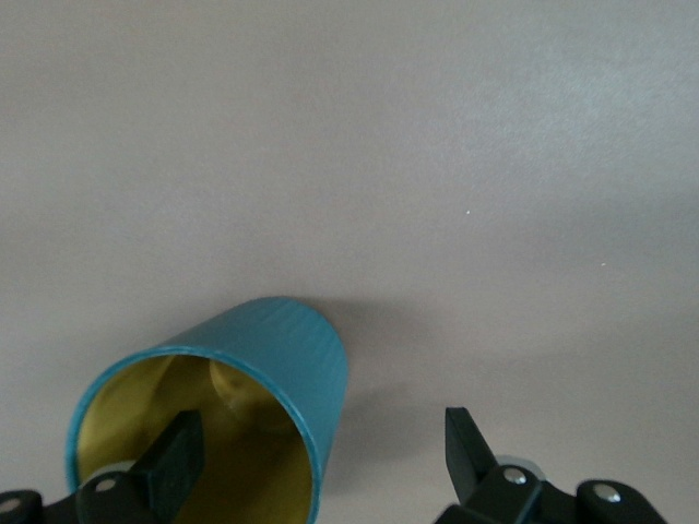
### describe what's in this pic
A blue cup with a yellowish inside lies tipped on a plain grayish surface, with one black gripper finger reaching into its opening and the other off to the right.

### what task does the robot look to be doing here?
grasping a cup by its rim

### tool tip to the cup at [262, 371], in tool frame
1.6 centimetres to the left; 3.2 centimetres up; 3.4 centimetres back

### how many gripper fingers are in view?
two

